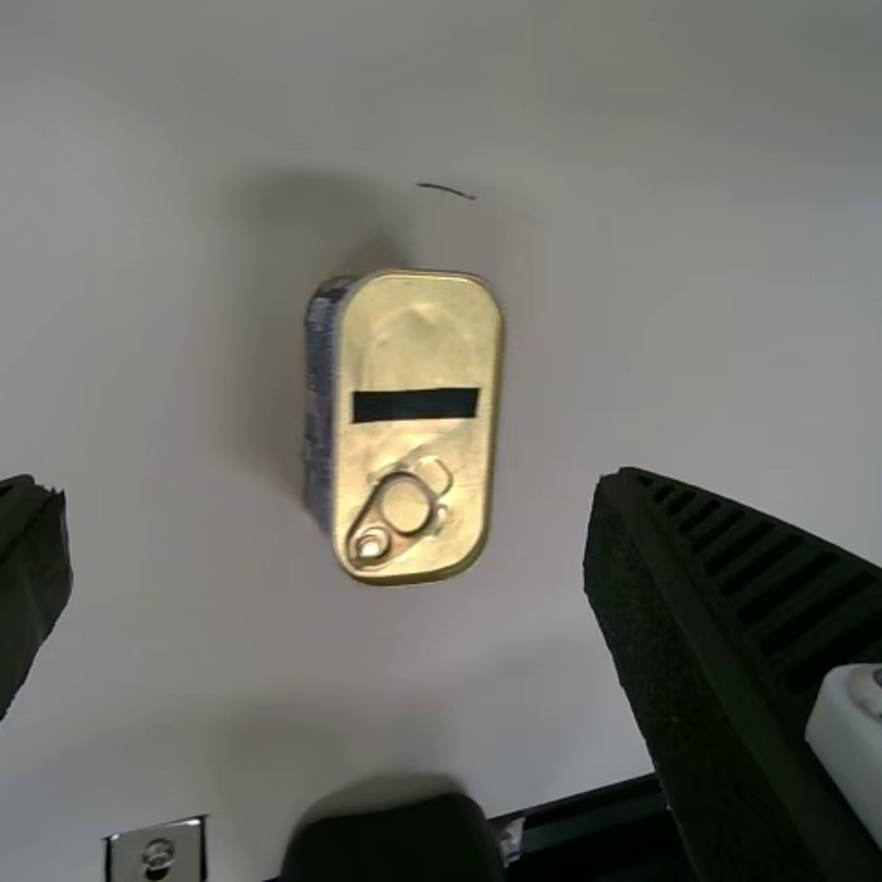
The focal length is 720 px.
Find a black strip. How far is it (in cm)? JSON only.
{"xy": [452, 403], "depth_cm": 21.9}
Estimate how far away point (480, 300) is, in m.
0.215
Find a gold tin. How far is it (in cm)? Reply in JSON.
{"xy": [419, 335], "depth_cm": 21.1}
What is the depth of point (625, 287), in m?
0.295
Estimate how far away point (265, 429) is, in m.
0.255
